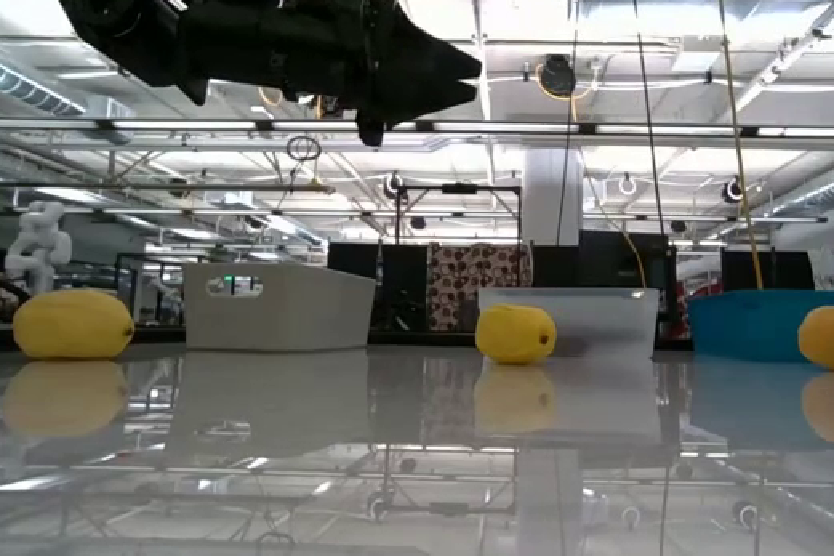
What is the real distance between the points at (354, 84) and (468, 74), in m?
0.095
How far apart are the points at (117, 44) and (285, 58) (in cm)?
11.4
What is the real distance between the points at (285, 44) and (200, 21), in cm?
5.7
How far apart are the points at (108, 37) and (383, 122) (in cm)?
20.5
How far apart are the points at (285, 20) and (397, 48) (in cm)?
8.0
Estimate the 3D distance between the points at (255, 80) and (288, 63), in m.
0.035
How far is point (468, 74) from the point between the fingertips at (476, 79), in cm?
2.1
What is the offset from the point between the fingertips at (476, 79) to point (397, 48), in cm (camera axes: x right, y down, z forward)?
-5.4, -0.8, -3.7
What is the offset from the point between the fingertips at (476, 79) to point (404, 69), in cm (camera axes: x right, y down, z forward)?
-4.8, 1.0, -4.7
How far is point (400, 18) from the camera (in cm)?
36.5
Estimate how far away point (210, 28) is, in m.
0.357
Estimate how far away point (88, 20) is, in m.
0.349
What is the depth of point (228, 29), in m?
0.358
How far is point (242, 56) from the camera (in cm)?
36.6
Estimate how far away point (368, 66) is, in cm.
39.5
